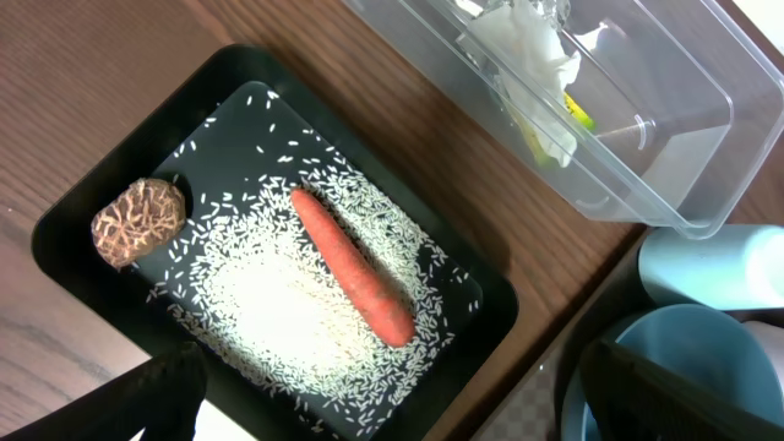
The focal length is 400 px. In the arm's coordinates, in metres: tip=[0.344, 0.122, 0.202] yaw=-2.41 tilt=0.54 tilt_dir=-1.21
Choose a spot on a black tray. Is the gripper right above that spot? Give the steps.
Black tray: pixel (113, 292)
Where the gripper would land: (335, 278)
Error right in the image: about -0.148 m
Error up in the image: about -0.009 m
Image right, in the arm's axes = (cos(yaw), sin(yaw)) = (cos(-2.41), sin(-2.41)) = (-0.744, -0.668)
Image up, in the arm's axes = (-sin(yaw), cos(yaw)) = (0.668, -0.744)
Move = error right * image right + error up * image up = -0.148 * (-0.744, -0.668) + (-0.009) * (0.668, -0.744) = (0.104, 0.106) m
Goal = tip + move = (0.344, 0.122) + (0.104, 0.106) = (0.448, 0.228) m
Distance to move = sqrt(0.104^2 + 0.106^2) = 0.148 m
Lined up (within 0.02 m)? 0.148 >= 0.02, so no
